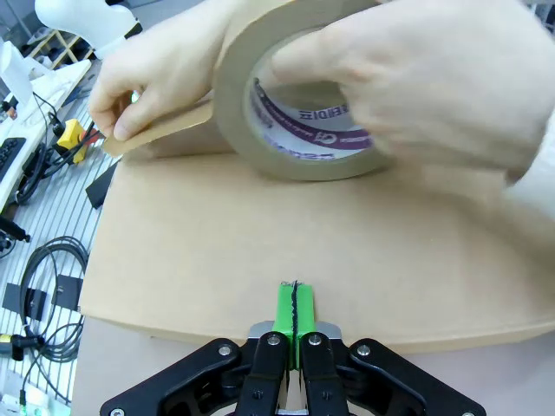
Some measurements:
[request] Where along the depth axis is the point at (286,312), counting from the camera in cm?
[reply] 12.3
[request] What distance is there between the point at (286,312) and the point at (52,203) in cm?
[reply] 71.1
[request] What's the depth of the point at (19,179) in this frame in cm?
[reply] 62.7
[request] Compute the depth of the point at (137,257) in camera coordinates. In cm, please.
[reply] 19.0
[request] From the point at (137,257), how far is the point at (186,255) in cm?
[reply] 3.9
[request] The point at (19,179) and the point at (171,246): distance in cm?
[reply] 76.8
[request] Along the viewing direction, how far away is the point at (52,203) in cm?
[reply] 59.7
